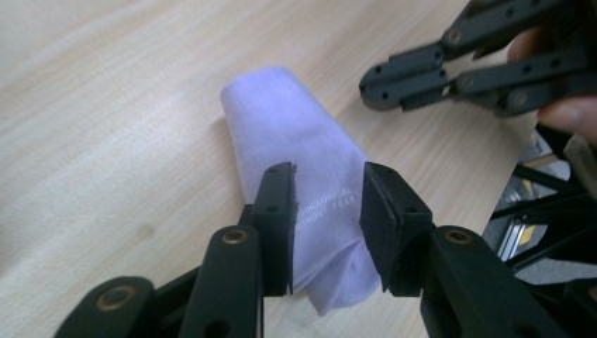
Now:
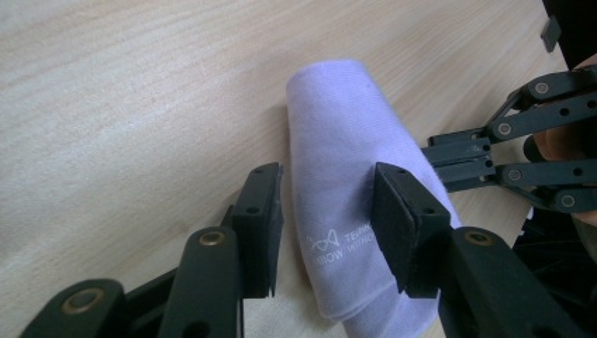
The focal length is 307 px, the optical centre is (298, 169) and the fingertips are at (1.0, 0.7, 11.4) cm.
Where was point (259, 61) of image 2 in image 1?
[202, 80]
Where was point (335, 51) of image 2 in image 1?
[275, 57]
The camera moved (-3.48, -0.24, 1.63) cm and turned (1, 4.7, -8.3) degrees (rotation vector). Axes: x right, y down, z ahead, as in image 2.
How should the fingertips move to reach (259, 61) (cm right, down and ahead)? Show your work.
Same point in image 1: (202, 80)
Lens distortion: small
With the camera's turn undone = (202, 80) rotated by (-1, -4.7, 8.3) degrees = (188, 68)
Shift in x = 188 - 259 = -71 px
Pixels from centre = 188 - 298 = -110 px
Depth = (focal length * move right - pixels from centre * move ahead) / shift = (307 * (-3.48) - (-110) * 1.63) / (-71) = (-1068.36 - (-179.3)) / (-71) = -889.06 / (-71) = 12.5 cm
Right of the camera = (x - centre x) * depth / focal length = (259 - 298) * 12.5 / 307 = -1.6 cm
Down from the camera = (y - centre y) * depth / focal length = (61 - 169) * 12.5 / 307 = -4.4 cm
From the fingertips = (right, down, depth) - fingertips = (-1.6, -4.4, 12.5) - (1.0, 0.7, 11.4) = (-2.6, -5.1, 1.1) cm
Between the fingers? no
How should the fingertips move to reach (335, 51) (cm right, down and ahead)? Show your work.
Same point in image 1: (275, 57)
Lens distortion: small
With the camera's turn undone = (275, 57) rotated by (-1, -4.7, 8.3) degrees = (266, 58)
Shift in x = 266 - 335 = -69 px
Pixels from centre = 266 - 298 = -32 px
Depth = (focal length * move right - pixels from centre * move ahead) / shift = (307 * (-3.48) - (-32) * 1.63) / (-69) = (-1068.36 - (-52.16)) / (-69) = -1016.2 / (-69) = 14.7 cm
Right of the camera = (x - centre x) * depth / focal length = (335 - 298) * 14.7 / 307 = 1.8 cm
Down from the camera = (y - centre y) * depth / focal length = (51 - 169) * 14.7 / 307 = -5.7 cm
From the fingertips = (right, down, depth) - fingertips = (1.8, -5.7, 14.7) - (1.0, 0.7, 11.4) = (0.8, -6.4, 3.3) cm
Between the fingers? no
